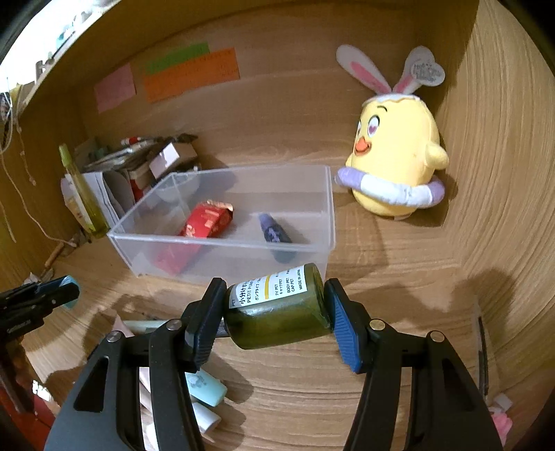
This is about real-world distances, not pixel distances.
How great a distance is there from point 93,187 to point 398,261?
51.7 cm

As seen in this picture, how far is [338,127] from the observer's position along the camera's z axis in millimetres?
337

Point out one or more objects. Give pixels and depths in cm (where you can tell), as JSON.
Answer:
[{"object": "red packet", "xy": [206, 222], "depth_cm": 29.0}, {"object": "bin", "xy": [225, 226], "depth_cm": 31.0}, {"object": "yellow plush chick", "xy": [392, 163], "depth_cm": 21.5}, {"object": "dark purple tube", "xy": [276, 236]}, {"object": "dark green bottle", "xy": [278, 312], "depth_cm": 9.7}]

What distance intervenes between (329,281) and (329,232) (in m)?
0.070

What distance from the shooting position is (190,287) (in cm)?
23.4

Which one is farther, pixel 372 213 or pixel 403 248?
pixel 372 213

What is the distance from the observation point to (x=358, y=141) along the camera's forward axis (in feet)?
0.871

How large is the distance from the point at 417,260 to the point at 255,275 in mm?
194

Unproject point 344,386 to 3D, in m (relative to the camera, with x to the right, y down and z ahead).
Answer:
(0.057, 0.125, 0.131)

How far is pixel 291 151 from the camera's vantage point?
1.252 ft

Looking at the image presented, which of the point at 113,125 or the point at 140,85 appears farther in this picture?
the point at 113,125

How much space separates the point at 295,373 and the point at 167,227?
28.0cm

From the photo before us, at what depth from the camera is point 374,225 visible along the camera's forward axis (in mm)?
280

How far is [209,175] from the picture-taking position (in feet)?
1.020

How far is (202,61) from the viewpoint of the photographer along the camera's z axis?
28.4 centimetres

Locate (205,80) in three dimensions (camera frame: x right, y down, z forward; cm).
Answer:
(-12.4, -27.6, 31.0)

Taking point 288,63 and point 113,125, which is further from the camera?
point 113,125

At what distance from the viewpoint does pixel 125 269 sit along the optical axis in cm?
26.8
